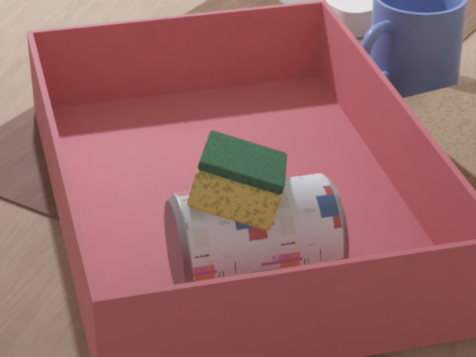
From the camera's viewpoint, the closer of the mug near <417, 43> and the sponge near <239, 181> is the sponge.
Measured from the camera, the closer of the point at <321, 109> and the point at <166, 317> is the point at <166, 317>.
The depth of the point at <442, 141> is 0.94m.
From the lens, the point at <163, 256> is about 0.86m away.
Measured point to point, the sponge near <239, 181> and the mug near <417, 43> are 0.32m apart.
